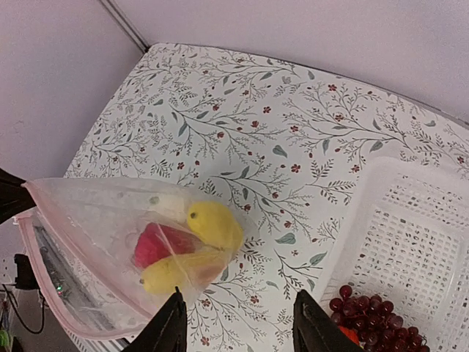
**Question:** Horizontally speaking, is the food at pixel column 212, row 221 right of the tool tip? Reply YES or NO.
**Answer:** NO

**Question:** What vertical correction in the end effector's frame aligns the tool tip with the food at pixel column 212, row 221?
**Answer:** down 101 mm

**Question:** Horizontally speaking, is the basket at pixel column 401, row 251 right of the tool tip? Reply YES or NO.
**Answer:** YES

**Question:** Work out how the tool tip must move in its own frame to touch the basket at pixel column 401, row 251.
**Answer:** right 264 mm; down 162 mm; forward 179 mm

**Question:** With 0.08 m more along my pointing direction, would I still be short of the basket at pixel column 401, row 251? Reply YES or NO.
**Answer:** YES

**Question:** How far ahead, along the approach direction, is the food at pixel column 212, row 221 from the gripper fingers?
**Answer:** around 196 mm

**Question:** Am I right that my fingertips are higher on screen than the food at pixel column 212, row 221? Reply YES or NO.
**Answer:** NO

